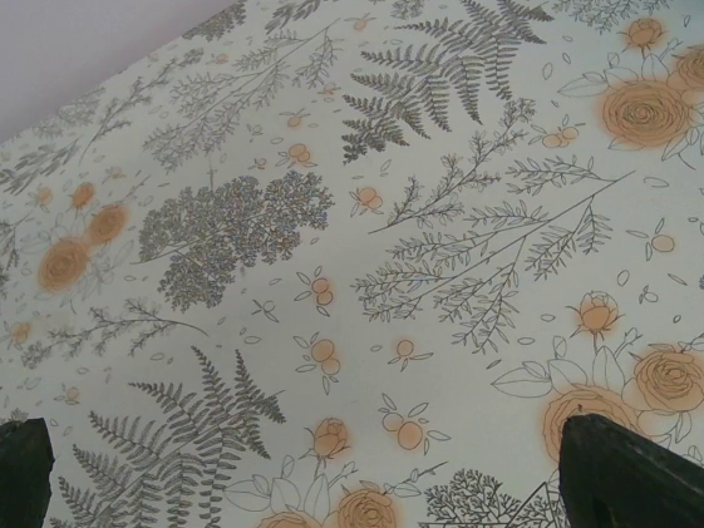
(1) Next, the distance between the surface at (43, 468) and the surface at (678, 146).
A. 19.9 centimeters
B. 31.3 centimeters
Solution: B. 31.3 centimeters
(2) Relative to the surface at (43, 468), how far back does the surface at (423, 287) sit?
A. 4.9 centimeters
B. 20.1 centimeters
C. 7.9 centimeters
D. 12.6 centimeters
Solution: B. 20.1 centimeters
(3) Need to know the nearer one: the floral table cover @ (461, 203) or the surface at (394, 445).
A. the floral table cover @ (461, 203)
B. the surface at (394, 445)
Solution: B. the surface at (394, 445)
(4) So how far away from us is the surface at (208, 147) in this picture?
A. 18.2 centimeters
B. 36.5 centimeters
C. 4.5 centimeters
D. 9.1 centimeters
Solution: B. 36.5 centimeters
(5) Find the real distance, not the image one, between the floral table cover @ (461, 203) and the surface at (64, 314).
A. 25.5 centimeters
B. 17.9 centimeters
Solution: A. 25.5 centimeters
(6) I need to know if the surface at (64, 314) is closer than 20 centimeters to the camera.
A. Yes
B. No
Solution: B. No
